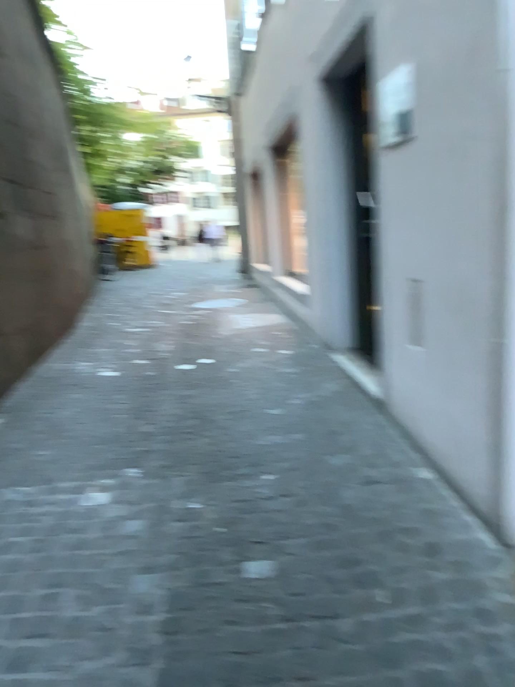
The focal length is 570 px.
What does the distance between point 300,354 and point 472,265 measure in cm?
304

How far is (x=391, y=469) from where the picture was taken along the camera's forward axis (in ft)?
8.53

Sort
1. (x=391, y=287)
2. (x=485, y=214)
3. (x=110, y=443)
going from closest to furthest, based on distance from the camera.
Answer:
(x=485, y=214) < (x=391, y=287) < (x=110, y=443)

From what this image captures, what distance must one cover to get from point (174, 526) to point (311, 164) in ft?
9.91

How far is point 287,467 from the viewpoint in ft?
8.96

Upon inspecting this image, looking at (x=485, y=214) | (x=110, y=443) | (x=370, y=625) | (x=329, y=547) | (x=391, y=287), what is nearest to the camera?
(x=370, y=625)

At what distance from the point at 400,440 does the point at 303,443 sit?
495 mm

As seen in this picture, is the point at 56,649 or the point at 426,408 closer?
the point at 56,649

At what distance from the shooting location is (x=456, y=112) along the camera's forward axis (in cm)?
179

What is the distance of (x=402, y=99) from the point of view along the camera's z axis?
6.98 feet

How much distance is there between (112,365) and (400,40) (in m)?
3.50

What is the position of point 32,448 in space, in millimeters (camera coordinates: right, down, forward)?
(-1236, 619, 3129)

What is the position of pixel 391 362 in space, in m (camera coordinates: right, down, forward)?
(0.59, 0.12, 2.48)

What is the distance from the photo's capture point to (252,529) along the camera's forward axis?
2.24 meters

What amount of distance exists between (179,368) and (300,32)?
258cm

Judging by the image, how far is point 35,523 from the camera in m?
2.38

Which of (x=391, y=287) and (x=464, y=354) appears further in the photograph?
(x=391, y=287)

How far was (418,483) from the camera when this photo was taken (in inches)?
96.9

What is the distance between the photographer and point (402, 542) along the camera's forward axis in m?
2.06

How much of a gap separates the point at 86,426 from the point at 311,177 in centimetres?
249

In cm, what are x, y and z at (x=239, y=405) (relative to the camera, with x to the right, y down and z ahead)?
(-11, 45, 368)

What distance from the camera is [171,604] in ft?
6.11
